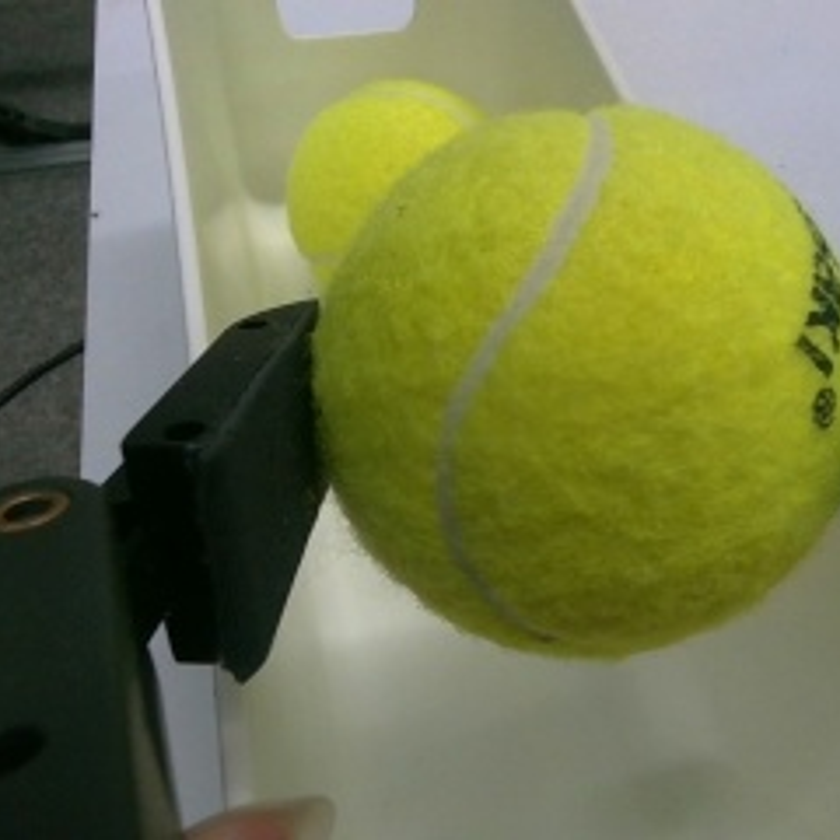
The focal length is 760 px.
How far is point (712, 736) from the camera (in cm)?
17.7
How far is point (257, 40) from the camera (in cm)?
22.4
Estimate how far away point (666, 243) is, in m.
0.077
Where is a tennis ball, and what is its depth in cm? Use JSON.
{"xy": [596, 358], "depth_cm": 7.6}
